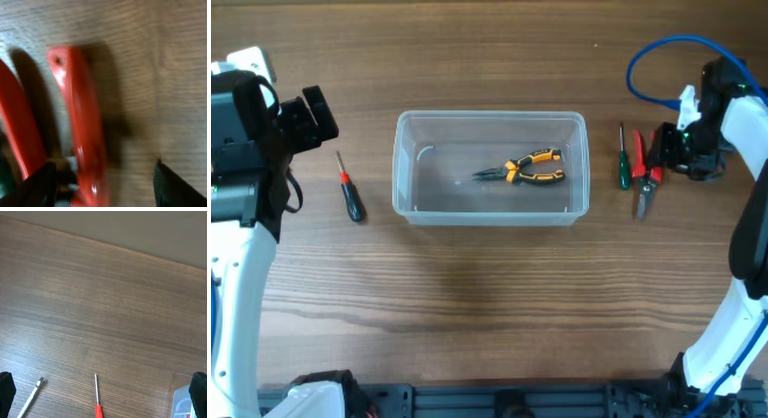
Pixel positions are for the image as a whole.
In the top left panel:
aligned with the red-handled pliers at 81,109 within 0.02 m? (Y/N)

N

